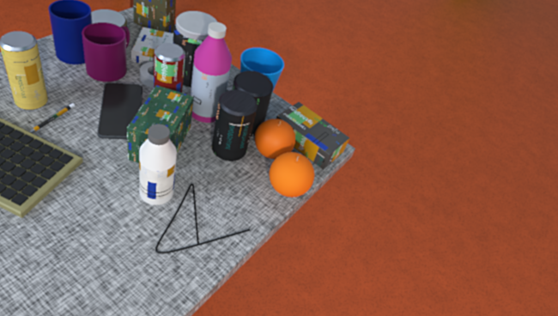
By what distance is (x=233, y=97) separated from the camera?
0.77m

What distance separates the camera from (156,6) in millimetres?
992

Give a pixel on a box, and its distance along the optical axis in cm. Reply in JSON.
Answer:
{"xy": [160, 112], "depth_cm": 76.6}

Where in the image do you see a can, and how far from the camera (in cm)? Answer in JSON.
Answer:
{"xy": [24, 69], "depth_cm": 74.6}

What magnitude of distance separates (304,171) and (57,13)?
58.0 cm

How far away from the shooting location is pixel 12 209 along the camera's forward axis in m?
0.67

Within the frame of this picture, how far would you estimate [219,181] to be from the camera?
0.80 meters

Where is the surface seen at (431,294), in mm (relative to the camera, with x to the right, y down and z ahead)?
(525, 471, 1561)

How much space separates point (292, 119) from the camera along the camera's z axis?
878mm

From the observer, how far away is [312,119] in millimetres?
891

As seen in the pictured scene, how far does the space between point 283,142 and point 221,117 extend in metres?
0.12

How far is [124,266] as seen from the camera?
2.159 feet

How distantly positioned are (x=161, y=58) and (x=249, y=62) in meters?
0.20

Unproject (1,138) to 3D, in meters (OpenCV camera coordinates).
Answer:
(-0.448, -0.032, 0.740)

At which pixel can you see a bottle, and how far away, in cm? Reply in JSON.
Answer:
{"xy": [157, 166], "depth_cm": 66.7}

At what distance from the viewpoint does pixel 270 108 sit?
0.95 meters

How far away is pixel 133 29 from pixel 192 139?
1.193 feet
